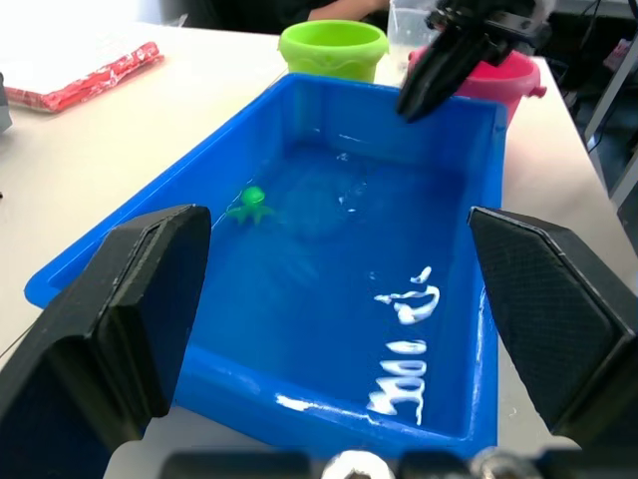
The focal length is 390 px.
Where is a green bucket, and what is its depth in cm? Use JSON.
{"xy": [342, 49], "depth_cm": 36.6}
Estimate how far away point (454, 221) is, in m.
0.299
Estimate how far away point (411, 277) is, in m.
0.253
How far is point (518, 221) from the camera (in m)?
0.078
